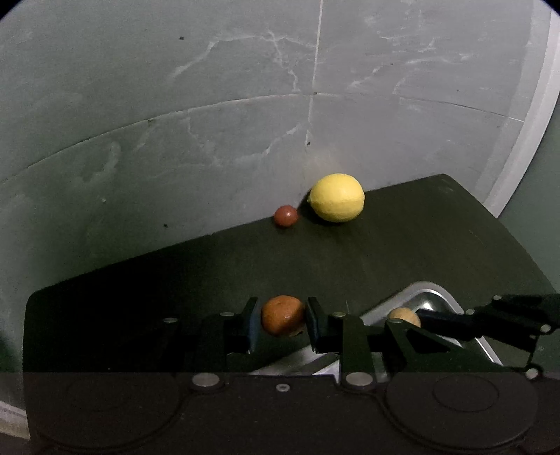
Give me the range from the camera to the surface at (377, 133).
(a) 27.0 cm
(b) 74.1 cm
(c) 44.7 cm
a
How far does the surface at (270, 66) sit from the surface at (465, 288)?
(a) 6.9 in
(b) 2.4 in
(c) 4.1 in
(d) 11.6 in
d
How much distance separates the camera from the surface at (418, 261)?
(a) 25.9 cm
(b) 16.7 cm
a
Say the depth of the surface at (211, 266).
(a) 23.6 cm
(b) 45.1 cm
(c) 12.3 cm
a
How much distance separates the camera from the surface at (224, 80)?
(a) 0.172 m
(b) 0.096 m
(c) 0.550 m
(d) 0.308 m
a
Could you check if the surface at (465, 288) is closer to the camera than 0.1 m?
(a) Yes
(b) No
b
